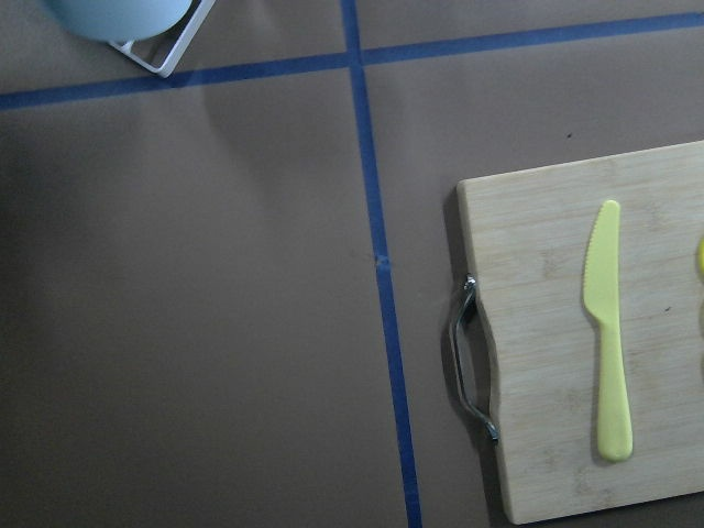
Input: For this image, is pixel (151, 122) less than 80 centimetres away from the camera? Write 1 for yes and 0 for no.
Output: 1
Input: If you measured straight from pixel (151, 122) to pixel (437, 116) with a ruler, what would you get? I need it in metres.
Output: ~0.188 metres
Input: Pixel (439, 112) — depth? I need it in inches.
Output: ~13.4 inches
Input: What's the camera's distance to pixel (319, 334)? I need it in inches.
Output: ~13.7 inches
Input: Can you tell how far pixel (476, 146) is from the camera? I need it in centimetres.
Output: ~34.3 centimetres
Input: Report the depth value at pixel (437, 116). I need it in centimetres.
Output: ~34.1 centimetres
